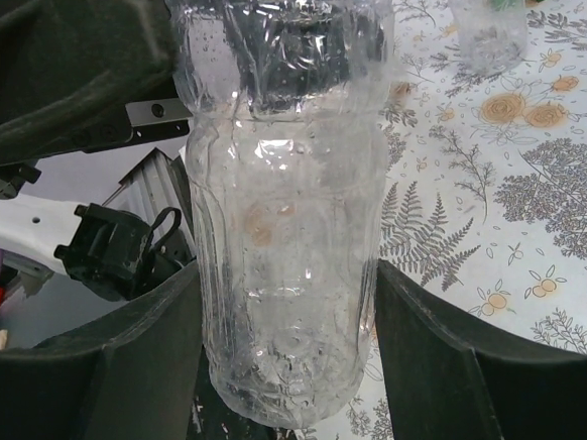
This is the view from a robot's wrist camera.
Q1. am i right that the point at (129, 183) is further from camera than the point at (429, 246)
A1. yes

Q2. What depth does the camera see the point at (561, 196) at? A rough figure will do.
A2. 32 cm

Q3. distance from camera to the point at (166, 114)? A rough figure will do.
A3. 17 cm

